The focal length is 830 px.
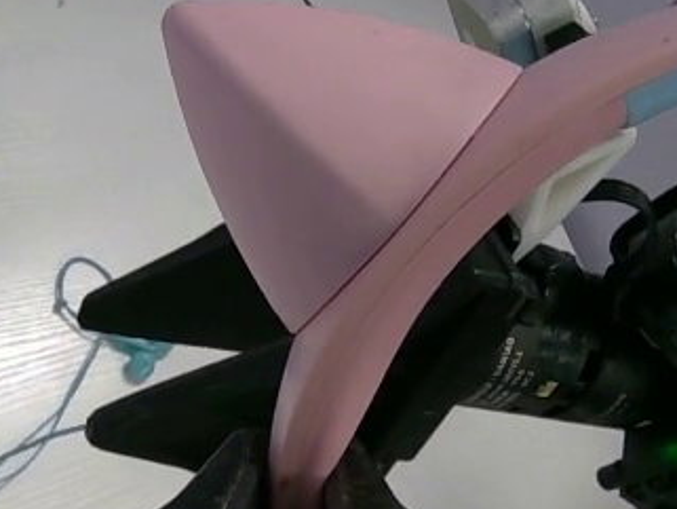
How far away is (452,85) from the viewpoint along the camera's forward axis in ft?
0.388

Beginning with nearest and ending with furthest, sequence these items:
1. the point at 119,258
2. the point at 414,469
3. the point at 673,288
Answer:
the point at 673,288 < the point at 119,258 < the point at 414,469

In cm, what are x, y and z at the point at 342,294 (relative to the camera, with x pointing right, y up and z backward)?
(0.1, -0.6, -11.8)

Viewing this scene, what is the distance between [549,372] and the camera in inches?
10.75

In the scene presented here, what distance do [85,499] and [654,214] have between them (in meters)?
0.323

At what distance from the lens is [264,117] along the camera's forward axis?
0.384ft

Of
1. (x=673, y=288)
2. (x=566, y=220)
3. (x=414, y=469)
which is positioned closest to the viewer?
(x=673, y=288)

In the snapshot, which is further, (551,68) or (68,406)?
(68,406)

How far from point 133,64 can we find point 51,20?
59 mm

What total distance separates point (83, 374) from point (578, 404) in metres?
0.289

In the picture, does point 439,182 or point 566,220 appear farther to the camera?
point 566,220

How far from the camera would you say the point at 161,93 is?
0.589m

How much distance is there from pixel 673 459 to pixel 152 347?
1.024 feet

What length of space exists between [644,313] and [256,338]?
0.436ft

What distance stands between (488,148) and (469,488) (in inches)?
21.19

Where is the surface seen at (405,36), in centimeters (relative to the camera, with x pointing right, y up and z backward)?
(1.0, 3.0, -12.2)

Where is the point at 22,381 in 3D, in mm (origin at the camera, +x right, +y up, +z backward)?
(-172, -69, -440)

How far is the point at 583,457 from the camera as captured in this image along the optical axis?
709 mm

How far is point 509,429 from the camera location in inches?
26.16

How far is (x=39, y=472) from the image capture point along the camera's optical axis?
1.391 ft

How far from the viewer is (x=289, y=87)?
117 millimetres

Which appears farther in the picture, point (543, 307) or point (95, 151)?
point (95, 151)

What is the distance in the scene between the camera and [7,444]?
0.420m
